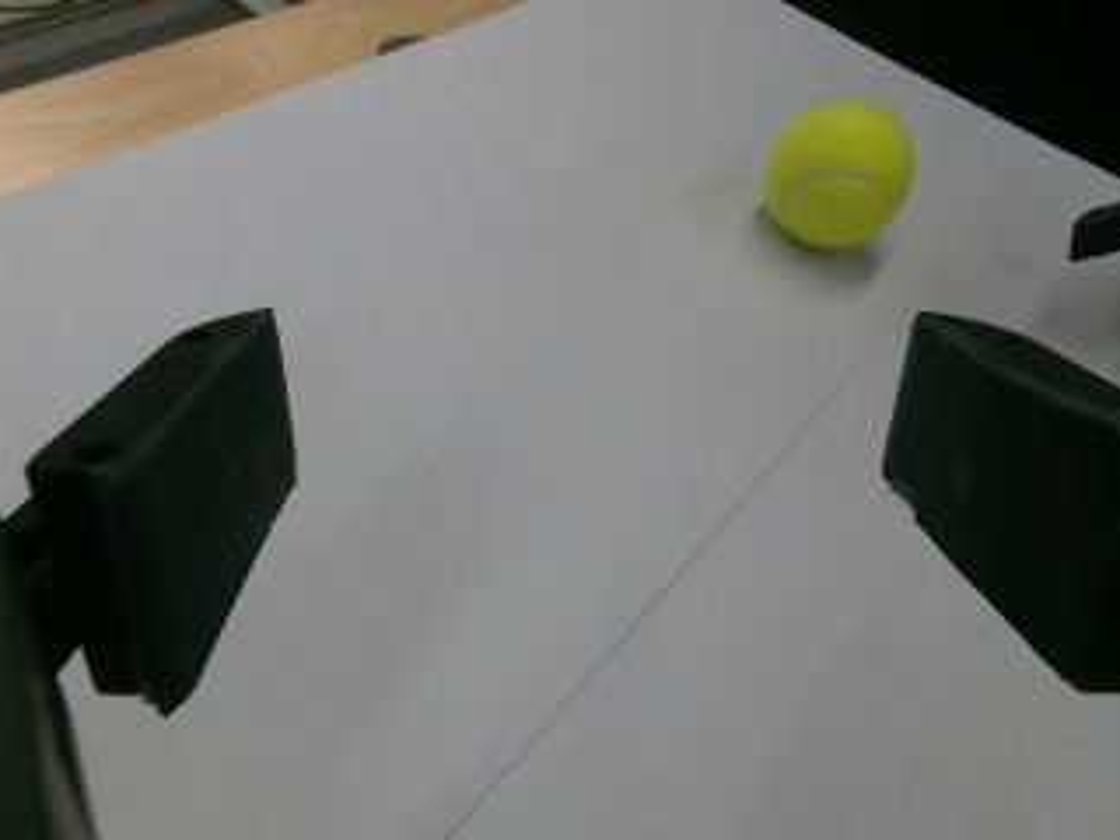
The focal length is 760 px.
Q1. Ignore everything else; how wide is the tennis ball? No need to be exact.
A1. 6 centimeters.

